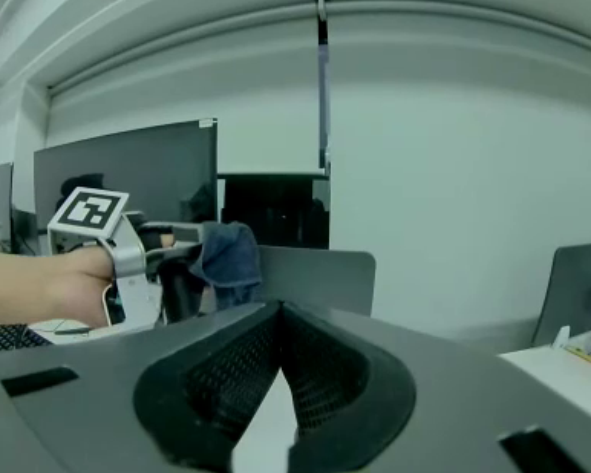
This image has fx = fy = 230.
Prompt: How far from the camera would you say pixel (72,172) is (cm)? Just the number.
Response: 36.1

Prompt: Give the pixel coordinates of the cloth.
Response: (231,254)

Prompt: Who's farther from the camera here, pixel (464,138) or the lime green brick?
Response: Not in the image.

